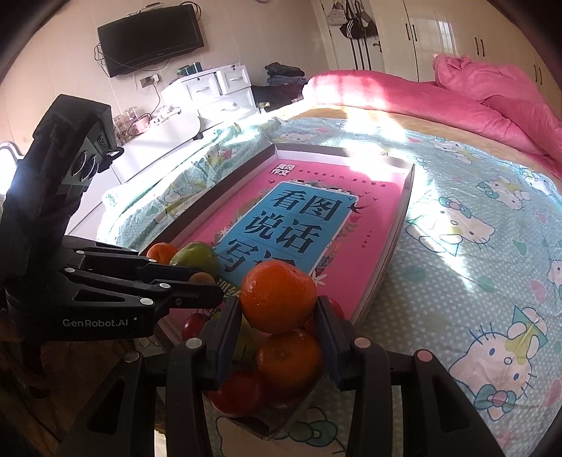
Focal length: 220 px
> Give me the width of the orange @ x=278, y=295, please. Use cm. Roughly is fine. Just the number.
4
> From the pink quilt @ x=364, y=89, how far is the orange @ x=278, y=295, in cm? Roughly is fine. Just the number.
76
> whats closer to the camera the pink quilt @ x=364, y=89 or the orange @ x=278, y=295
orange
